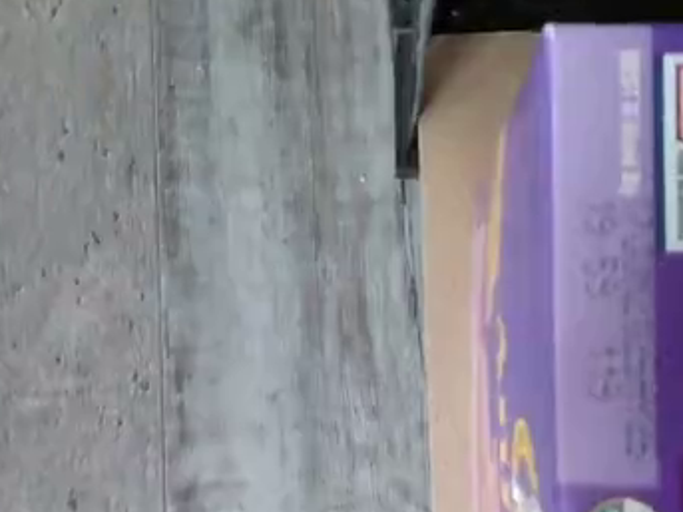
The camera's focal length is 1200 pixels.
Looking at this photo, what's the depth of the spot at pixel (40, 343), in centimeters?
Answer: 42.1 centimeters
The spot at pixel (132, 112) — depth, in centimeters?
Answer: 42.8 centimeters
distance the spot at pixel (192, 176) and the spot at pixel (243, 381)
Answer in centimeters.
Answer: 7.4 centimeters
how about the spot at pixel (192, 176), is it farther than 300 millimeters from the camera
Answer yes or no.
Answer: yes
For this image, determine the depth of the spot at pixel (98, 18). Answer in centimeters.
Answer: 43.1 centimeters
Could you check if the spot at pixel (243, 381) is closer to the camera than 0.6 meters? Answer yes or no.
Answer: yes
